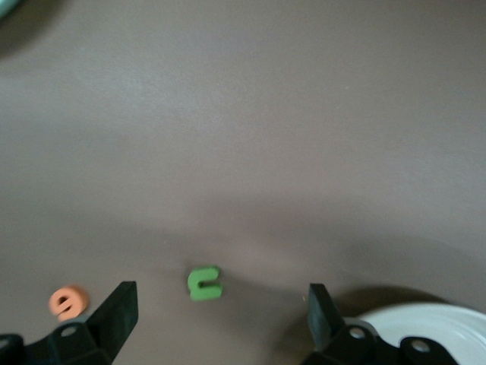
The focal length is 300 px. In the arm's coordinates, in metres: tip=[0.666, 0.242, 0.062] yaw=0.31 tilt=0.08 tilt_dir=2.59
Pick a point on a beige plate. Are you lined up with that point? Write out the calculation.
Beige plate: at (426, 324)
Spot straight below the gripper: (234, 256)
Offset right in the picture ~ 0.140 m
Offset up in the picture ~ -0.047 m
Picture right, in the arm's axes = (cos(yaw), sin(yaw)) = (cos(0.31), sin(0.31)) = (0.952, 0.305)
Picture up, in the arm's axes = (-sin(yaw), cos(yaw)) = (-0.305, 0.952)
Move = offset right * picture right + offset up * picture up = 0.140 * (0.952, 0.305) + (-0.047) * (-0.305, 0.952) = (0.148, -0.002) m
New position = tip + move = (0.666, 0.242) + (0.148, -0.002) = (0.814, 0.240) m
Length of the move = sqrt(0.148**2 + (-0.002)**2) = 0.148 m
Lined up (within 0.02 m)? 0.148 >= 0.02, so no
